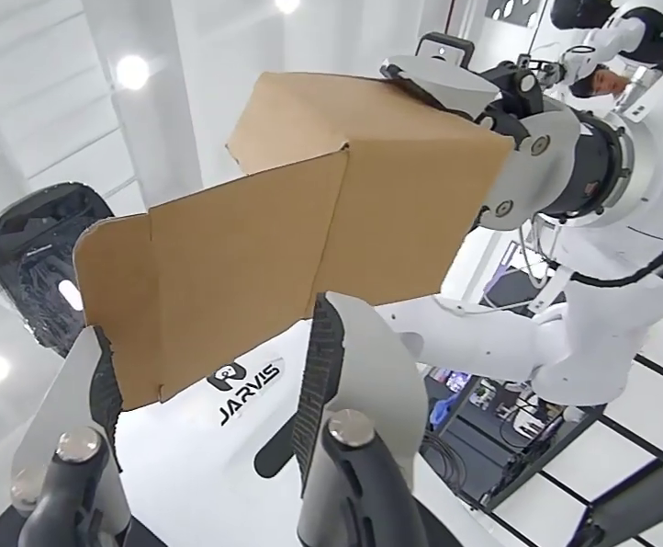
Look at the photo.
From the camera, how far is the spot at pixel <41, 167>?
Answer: 352 centimeters
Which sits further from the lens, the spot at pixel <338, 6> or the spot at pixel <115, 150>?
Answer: the spot at pixel <338, 6>
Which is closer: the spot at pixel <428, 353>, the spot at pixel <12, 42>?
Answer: the spot at pixel <428, 353>
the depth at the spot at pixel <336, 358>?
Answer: 10 centimeters
